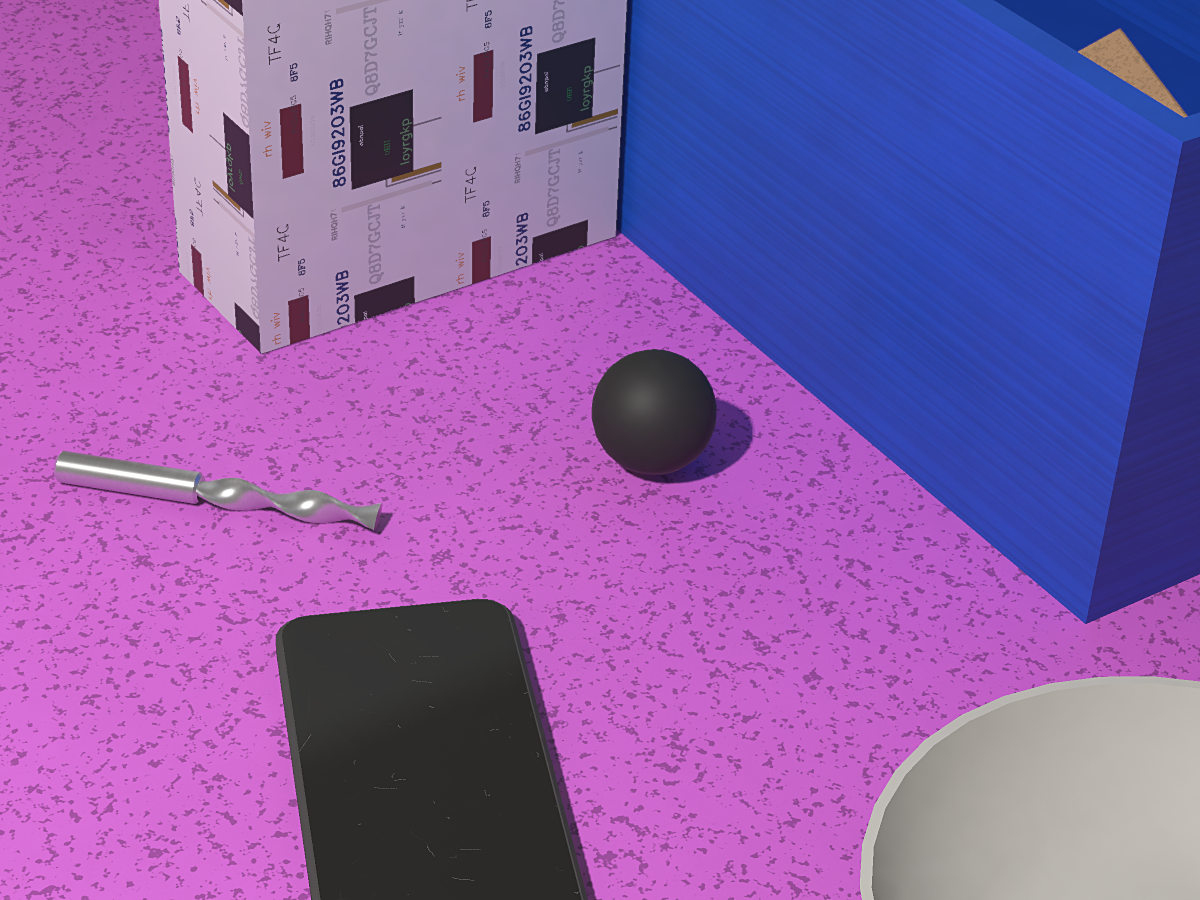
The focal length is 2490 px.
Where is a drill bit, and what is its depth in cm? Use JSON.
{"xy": [199, 489], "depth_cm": 79.5}
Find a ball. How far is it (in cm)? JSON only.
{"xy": [654, 411], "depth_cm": 79.6}
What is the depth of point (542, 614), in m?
0.764
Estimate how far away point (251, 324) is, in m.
0.868
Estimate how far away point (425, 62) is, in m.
0.845
